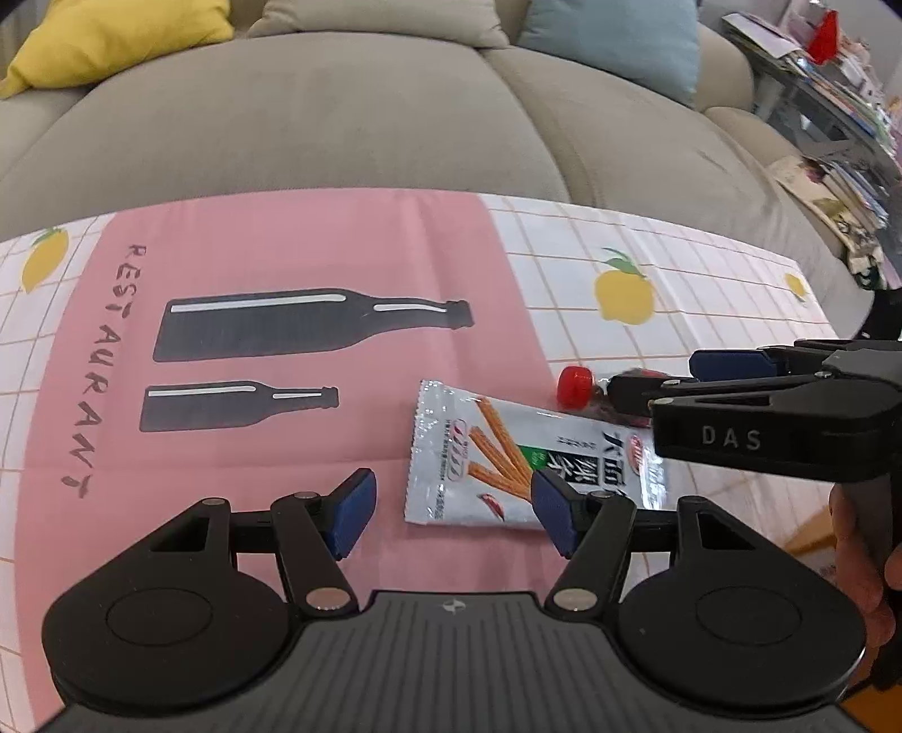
how far the cap at (578, 380) from the pale blue cushion at (646, 42)
(Unit: centimetres) Digits only.
89.1
What width must the gripper clear to close on the cap at (578, 380) (centimetres)? Digits only.
1.8
What's the range from the camera to the pale blue cushion at (646, 42) (centimetres)? Digits only.
60.7
Please report the distance between the lens and the cap at (578, 380). (Unit: centimetres) Digits only.
19.3
